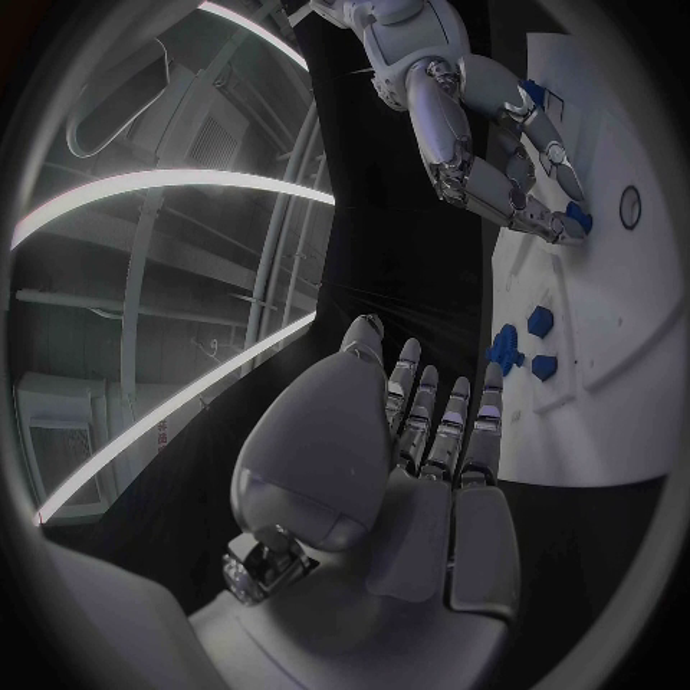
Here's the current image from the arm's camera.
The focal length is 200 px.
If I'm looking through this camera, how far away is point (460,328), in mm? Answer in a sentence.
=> The camera sees point (460,328) at a depth of 1023 mm.
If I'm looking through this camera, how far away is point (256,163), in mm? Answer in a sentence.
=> The camera sees point (256,163) at a depth of 2061 mm.
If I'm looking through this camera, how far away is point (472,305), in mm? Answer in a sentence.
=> The camera sees point (472,305) at a depth of 994 mm.
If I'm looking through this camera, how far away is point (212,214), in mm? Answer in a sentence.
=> The camera sees point (212,214) at a depth of 1712 mm.
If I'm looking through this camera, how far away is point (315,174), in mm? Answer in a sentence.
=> The camera sees point (315,174) at a depth of 2651 mm.
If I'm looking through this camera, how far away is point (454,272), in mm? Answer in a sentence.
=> The camera sees point (454,272) at a depth of 1077 mm.
